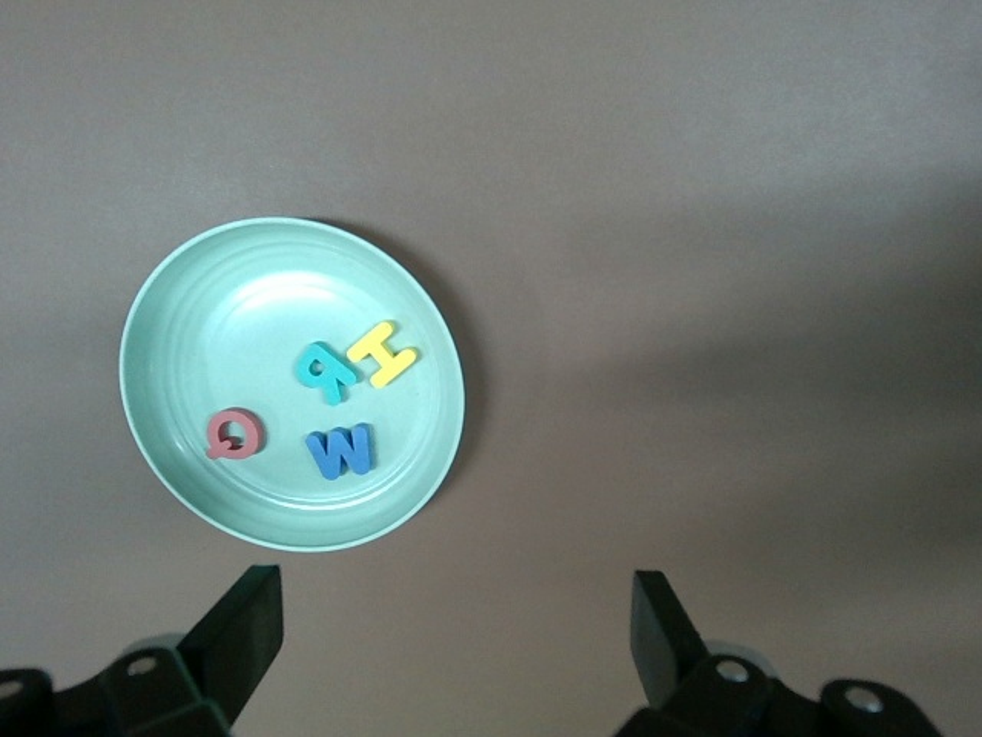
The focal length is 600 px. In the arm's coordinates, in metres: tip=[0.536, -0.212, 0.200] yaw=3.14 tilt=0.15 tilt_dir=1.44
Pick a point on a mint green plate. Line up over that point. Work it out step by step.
Mint green plate: at (226, 315)
Where the gripper would land: (485, 398)
Offset right in the picture ≈ -0.151 m
Offset up in the picture ≈ 0.055 m
Picture right, in the arm's axes = (cos(yaw), sin(yaw)) = (cos(3.14), sin(3.14)) = (-1.000, 0.002)
Picture up, in the arm's axes = (-sin(yaw), cos(yaw)) = (-0.002, -1.000)
Move = offset right * picture right + offset up * picture up = -0.151 * (-1.000, 0.002) + 0.055 * (-0.002, -1.000) = (0.151, -0.055) m
Goal = tip + move = (0.536, -0.212) + (0.151, -0.055) = (0.687, -0.267) m
Distance to move = sqrt(0.151^2 + (-0.055)^2) = 0.161 m
Lined up before the move (within 0.02 m)? 0.161 >= 0.02, so no
